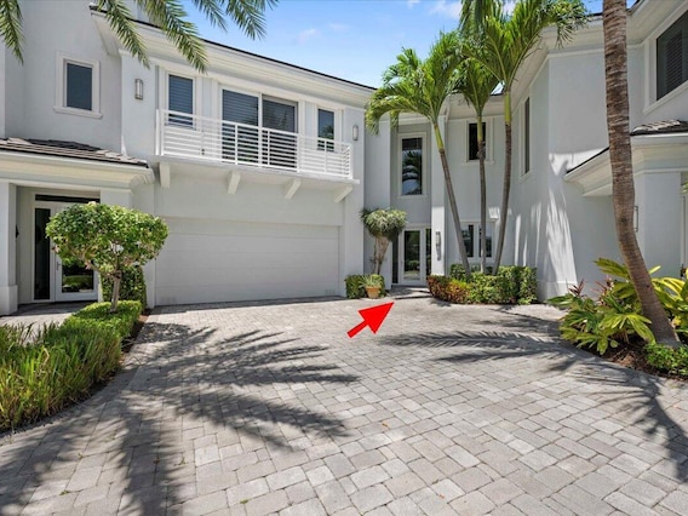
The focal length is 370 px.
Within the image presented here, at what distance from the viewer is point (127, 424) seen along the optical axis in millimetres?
3771

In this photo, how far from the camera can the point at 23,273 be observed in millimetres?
11043

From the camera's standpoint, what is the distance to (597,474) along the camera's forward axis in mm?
2835

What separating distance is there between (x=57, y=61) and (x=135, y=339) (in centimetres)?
964

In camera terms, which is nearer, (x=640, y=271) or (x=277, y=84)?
(x=640, y=271)

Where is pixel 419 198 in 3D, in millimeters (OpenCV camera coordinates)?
(3481, -2751, 16661)

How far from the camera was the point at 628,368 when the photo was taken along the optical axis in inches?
205

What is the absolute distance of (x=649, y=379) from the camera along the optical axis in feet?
15.6

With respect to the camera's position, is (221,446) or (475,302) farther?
(475,302)

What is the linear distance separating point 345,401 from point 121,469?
224cm

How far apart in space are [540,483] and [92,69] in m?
15.0

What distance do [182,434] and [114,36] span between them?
1179cm

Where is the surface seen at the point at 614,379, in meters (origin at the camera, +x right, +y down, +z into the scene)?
(3.63, 1.63, 4.80)

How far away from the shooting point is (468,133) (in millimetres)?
15872

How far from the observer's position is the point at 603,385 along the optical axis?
4602 mm

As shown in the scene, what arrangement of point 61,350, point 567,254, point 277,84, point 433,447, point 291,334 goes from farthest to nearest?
point 277,84 > point 567,254 > point 291,334 > point 61,350 > point 433,447

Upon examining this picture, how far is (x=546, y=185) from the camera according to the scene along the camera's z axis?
1112 centimetres

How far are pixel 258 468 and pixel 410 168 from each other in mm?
15707

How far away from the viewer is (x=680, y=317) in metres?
5.74

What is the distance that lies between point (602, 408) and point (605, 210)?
28.4ft

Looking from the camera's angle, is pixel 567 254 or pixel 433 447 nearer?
pixel 433 447

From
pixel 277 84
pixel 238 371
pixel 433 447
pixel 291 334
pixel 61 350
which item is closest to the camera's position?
pixel 433 447

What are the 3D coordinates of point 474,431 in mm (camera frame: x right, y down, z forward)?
(1276, 1700, 3543)
